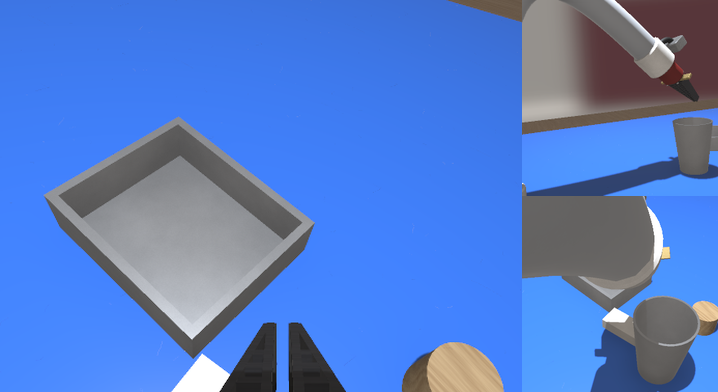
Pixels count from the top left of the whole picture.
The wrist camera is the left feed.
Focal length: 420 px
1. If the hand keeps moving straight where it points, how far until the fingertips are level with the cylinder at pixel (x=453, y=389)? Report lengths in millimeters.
100 mm
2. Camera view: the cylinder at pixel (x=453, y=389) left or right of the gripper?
right
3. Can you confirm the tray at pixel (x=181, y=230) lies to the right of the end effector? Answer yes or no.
no
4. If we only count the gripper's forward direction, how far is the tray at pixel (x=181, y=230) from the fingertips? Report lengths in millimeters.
190 mm
